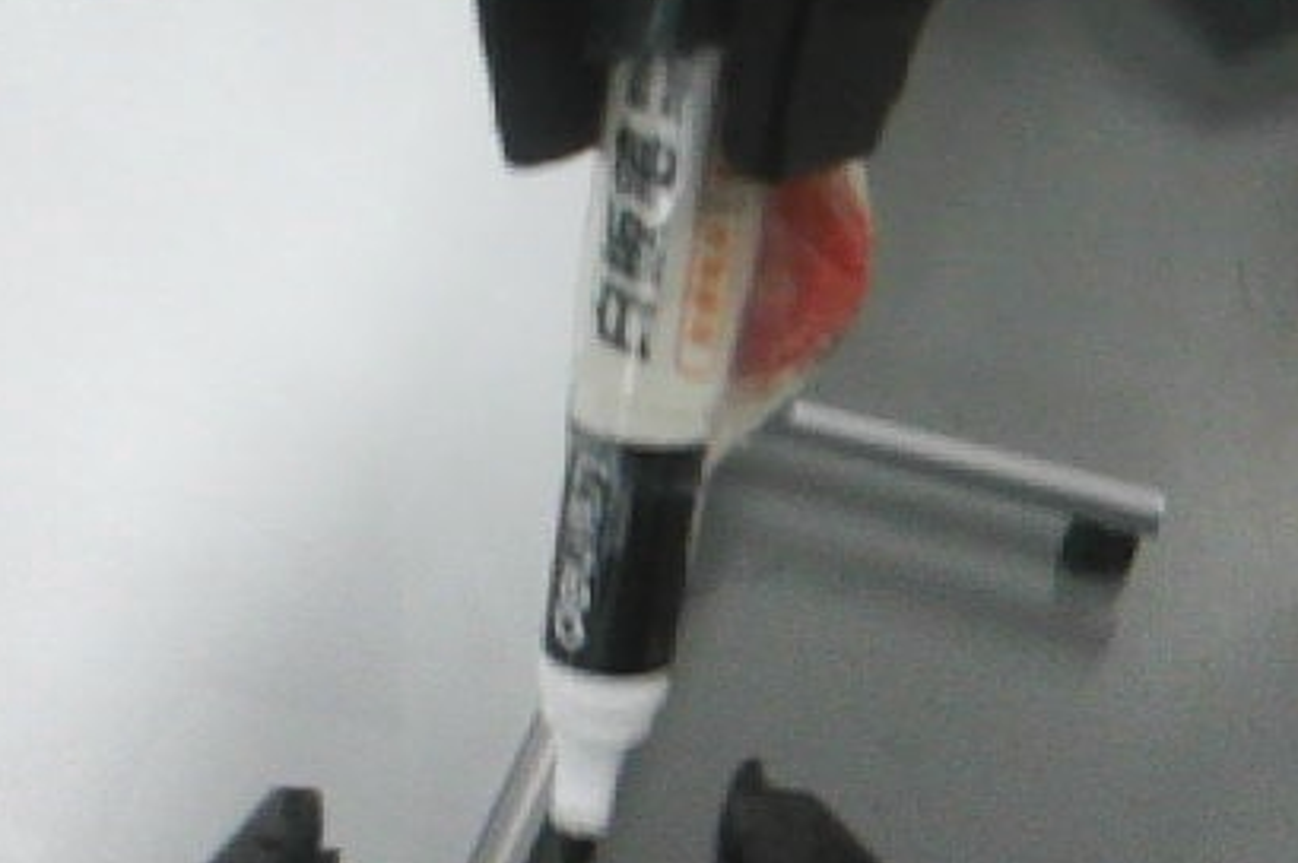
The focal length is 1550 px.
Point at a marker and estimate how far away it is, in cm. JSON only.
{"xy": [677, 217], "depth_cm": 12.6}
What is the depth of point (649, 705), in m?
0.163
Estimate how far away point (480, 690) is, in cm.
43.2
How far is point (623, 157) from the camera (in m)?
0.127
